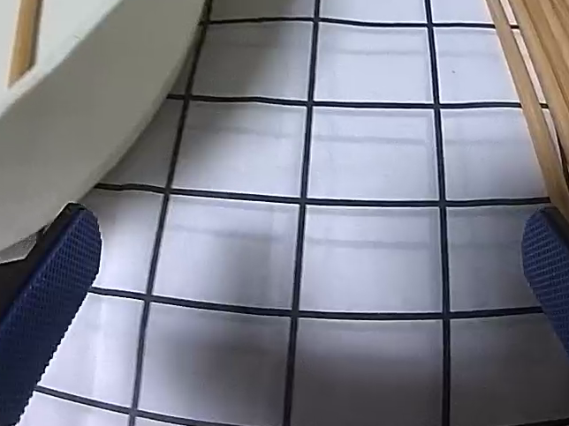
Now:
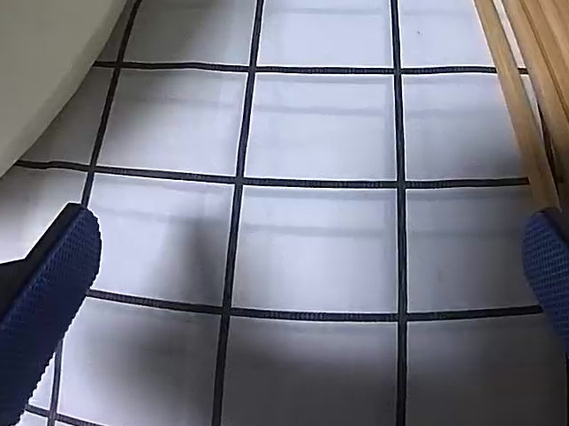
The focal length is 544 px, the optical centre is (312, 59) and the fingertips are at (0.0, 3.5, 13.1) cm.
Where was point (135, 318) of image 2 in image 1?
[215, 322]
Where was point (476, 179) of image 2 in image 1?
[505, 199]
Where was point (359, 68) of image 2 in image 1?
[402, 103]
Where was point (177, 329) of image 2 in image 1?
[252, 330]
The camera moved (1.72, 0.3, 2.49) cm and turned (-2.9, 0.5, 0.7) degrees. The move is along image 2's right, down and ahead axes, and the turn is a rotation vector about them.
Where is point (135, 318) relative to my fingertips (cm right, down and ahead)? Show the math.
In image 1: (215, 322)
Lens distortion: too large to triangulate
Depth: about 13.2 cm
Right of the camera: about -4.9 cm
Down from the camera: about 7.2 cm
From the fingertips = (right, down, depth) - fingertips = (-4.9, 7.2, 13.2) - (0.0, 3.5, 13.1) = (-4.9, 3.7, 0.1) cm
Between the fingers? no
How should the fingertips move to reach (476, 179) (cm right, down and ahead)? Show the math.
In image 1: (505, 199)
Lens distortion: too large to triangulate
Depth: about 15.3 cm
Right of the camera: about 4.8 cm
Down from the camera: about 3.6 cm
From the fingertips = (right, down, depth) - fingertips = (4.8, 3.6, 15.3) - (0.0, 3.5, 13.1) = (4.8, 0.1, 2.2) cm
Between the fingers? no
